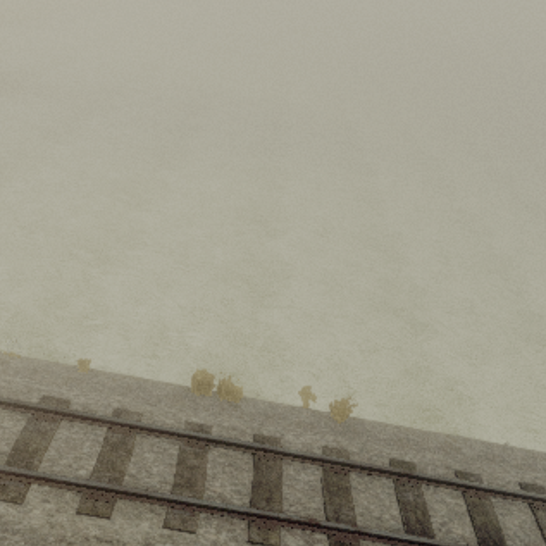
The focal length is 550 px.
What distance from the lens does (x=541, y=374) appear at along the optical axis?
17895 mm

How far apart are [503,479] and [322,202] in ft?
57.7

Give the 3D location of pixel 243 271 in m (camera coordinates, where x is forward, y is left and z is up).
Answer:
(19.57, 1.07, -0.02)

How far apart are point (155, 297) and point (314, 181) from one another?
1449 centimetres

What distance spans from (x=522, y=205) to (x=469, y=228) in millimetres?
7348

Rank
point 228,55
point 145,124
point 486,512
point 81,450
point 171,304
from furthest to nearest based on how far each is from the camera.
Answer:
point 228,55 > point 145,124 > point 171,304 > point 486,512 > point 81,450

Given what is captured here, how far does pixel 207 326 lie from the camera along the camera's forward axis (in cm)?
1609

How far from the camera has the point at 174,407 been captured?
11149mm

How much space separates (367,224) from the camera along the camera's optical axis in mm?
25918

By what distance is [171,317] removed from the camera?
16060mm

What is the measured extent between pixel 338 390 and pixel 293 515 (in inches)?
239

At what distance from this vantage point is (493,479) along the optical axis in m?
11.2

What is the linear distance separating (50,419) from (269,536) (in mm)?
4572

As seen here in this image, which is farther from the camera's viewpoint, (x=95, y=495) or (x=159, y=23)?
(x=159, y=23)

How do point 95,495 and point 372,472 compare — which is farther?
point 372,472

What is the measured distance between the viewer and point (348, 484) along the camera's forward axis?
10.1 m

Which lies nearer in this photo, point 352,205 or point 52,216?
point 52,216

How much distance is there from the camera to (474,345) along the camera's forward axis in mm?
18599

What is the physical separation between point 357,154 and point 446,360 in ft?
66.7

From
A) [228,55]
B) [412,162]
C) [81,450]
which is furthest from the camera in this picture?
[228,55]

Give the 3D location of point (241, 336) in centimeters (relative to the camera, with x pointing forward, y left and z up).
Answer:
(1602, 94, -192)
